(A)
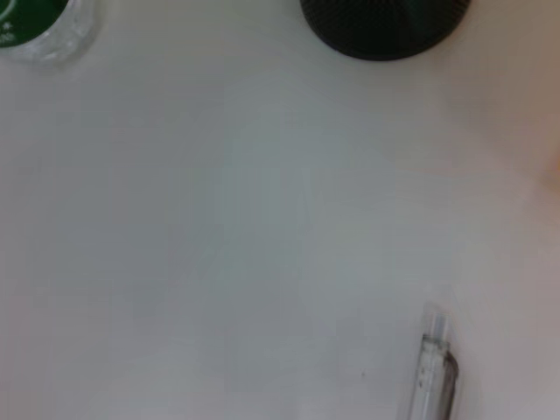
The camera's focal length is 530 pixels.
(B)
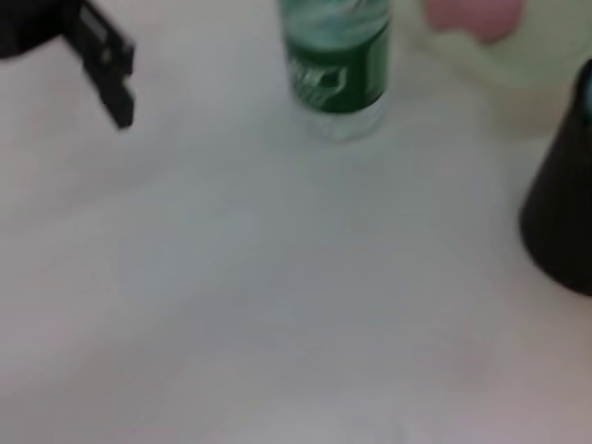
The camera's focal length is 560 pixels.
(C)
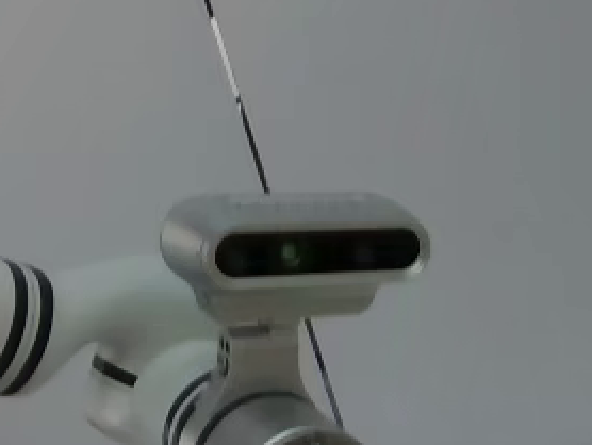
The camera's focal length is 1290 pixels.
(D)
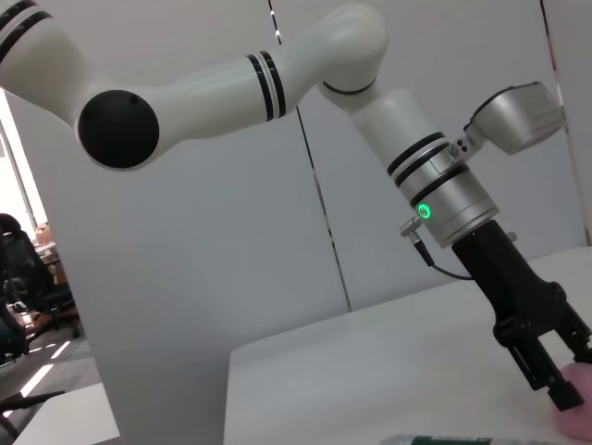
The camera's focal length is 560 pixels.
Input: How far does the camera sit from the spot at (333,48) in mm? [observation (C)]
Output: 877 mm.
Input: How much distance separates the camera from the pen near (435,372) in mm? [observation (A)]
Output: The depth is 214 mm.
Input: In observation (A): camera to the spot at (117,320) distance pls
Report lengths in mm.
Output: I'd estimate 240 mm.
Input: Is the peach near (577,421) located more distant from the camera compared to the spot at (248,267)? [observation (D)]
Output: No.
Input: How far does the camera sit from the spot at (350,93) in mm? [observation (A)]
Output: I'd say 242 mm.
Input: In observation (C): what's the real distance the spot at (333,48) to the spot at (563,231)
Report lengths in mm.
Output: Roughly 208 mm.
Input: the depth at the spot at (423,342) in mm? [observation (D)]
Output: Close to 718 mm.
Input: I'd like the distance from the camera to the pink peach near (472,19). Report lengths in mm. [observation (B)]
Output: I'd say 358 mm.
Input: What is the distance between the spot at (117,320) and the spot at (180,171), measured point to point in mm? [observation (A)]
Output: About 73 mm, straight-line.
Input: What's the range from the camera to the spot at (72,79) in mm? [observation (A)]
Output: Depth: 265 mm.
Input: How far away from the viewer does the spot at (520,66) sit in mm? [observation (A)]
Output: It's about 232 mm away.
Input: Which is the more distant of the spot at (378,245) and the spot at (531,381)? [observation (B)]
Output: The spot at (378,245) is the more distant one.
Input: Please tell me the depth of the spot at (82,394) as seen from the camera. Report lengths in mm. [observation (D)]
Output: About 1374 mm from the camera.
